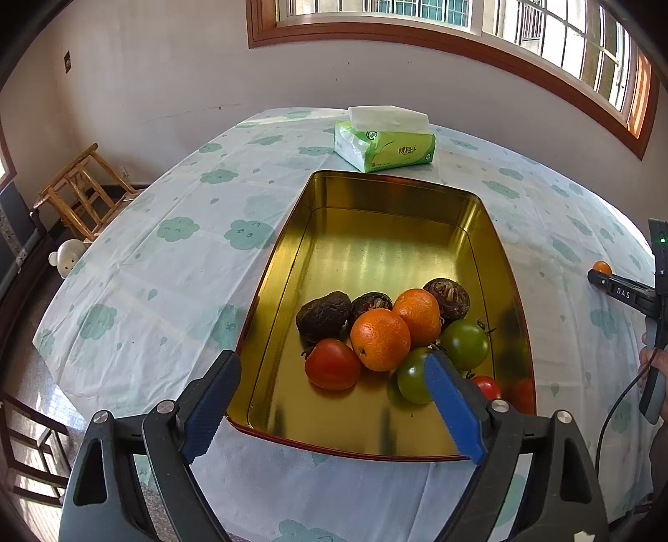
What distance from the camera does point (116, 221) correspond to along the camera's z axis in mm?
292

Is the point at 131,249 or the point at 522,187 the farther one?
the point at 522,187

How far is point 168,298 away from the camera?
0.681 ft

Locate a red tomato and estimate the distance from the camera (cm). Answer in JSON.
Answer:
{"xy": [332, 365], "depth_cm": 14.9}

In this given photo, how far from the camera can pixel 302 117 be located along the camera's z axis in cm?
51.6

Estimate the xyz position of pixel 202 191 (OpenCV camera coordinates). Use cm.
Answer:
(-18.7, -13.3, 32.0)

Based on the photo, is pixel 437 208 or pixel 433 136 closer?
pixel 437 208

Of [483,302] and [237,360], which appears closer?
[237,360]

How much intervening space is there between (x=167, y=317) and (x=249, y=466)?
0.478ft

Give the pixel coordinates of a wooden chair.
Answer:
(84, 191)

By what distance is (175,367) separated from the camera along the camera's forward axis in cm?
16.8

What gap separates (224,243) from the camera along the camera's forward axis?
0.251 metres

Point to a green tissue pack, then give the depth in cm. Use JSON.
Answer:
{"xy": [384, 144], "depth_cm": 31.0}

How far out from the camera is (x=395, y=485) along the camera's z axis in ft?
0.399

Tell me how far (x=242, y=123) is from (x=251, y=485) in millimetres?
681

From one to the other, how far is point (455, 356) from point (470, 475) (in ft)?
0.294

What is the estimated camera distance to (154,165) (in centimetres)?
118.0

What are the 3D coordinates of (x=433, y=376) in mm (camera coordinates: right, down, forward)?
(44, 41, 102)

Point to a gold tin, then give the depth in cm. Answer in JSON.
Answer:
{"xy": [376, 242], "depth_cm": 24.9}

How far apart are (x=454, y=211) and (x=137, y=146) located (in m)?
1.780

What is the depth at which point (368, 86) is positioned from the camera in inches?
25.51
